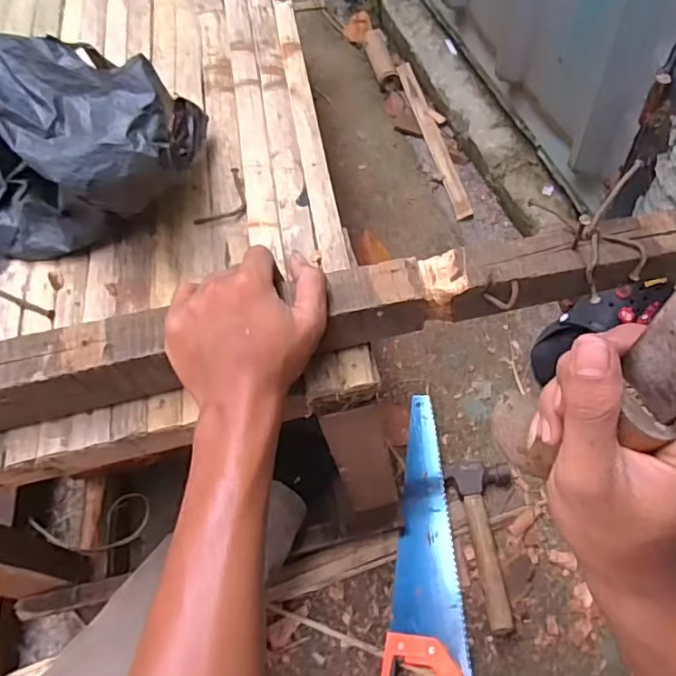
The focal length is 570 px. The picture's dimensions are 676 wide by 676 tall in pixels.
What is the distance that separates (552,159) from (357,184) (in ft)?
1.258

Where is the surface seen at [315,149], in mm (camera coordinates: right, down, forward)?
(-18, -194, 581)

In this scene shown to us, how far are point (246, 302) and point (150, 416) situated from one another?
137mm

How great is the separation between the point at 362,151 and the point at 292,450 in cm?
70.8

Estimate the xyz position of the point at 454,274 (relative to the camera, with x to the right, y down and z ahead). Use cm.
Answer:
(8.9, -4.9, 41.8)

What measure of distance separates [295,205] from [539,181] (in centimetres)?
65.2

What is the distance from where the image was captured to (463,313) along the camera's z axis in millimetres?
439

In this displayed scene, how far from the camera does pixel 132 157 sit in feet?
1.442

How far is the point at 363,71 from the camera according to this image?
1.284 meters

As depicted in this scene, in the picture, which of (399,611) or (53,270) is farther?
(399,611)

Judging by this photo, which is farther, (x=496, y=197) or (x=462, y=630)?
(x=496, y=197)

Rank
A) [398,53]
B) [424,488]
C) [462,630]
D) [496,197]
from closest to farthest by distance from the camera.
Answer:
[462,630], [424,488], [496,197], [398,53]

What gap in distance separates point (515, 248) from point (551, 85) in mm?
619

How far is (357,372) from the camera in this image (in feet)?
1.494

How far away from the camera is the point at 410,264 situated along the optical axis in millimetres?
426

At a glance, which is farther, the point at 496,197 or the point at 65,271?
the point at 496,197

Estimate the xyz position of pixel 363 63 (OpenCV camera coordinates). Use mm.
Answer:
(67, -638, 1297)

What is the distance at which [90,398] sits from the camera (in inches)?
17.21

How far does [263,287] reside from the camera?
385mm

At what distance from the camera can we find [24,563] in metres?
0.657

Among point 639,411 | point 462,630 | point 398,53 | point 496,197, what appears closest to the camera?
point 639,411

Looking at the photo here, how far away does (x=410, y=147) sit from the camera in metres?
1.177

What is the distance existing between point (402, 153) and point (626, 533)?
3.464 feet
